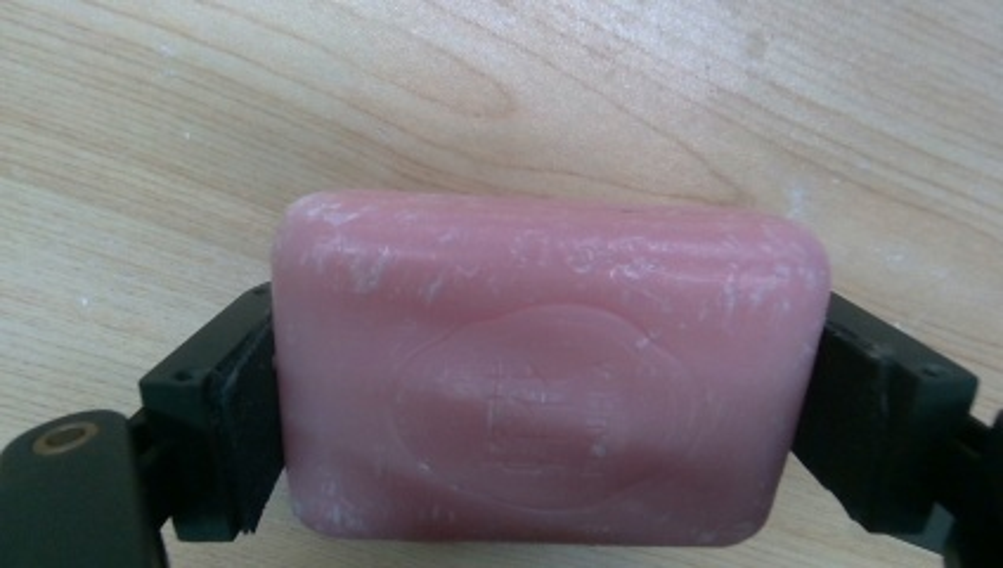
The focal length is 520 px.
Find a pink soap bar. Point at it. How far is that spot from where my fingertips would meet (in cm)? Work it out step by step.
Where the fingertips would meet: pixel (541, 313), depth ≈ 11.2 cm
Pink soap bar: pixel (547, 351), depth ≈ 6.3 cm
Forward = object depth - fingertip depth = 6.3 - 11.2 = -4.9 cm
Right of the fingertips ≈ -0.3 cm
Down from the fingertips ≈ 0.2 cm
Straight-line distance = sqrt(forward^2 + right^2 + down^2) = sqrt((-4.9)^2 + (-0.3)^2 + 0.2^2) = 4.9 cm
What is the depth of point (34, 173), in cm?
9.2
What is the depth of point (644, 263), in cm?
6.1
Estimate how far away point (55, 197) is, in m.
0.09
